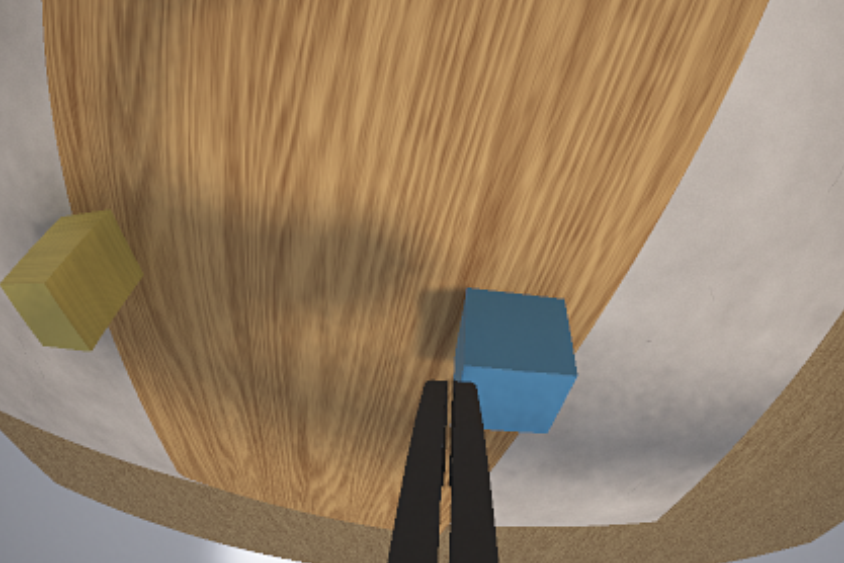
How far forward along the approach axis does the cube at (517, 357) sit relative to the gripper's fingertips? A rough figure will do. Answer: 3 cm
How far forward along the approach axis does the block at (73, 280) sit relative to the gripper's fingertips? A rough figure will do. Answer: 3 cm
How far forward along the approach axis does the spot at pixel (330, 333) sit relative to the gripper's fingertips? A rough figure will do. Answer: 7 cm
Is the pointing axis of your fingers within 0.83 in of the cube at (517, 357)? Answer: No
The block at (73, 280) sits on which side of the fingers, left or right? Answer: Left
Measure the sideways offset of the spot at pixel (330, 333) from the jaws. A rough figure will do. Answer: Left 6 cm
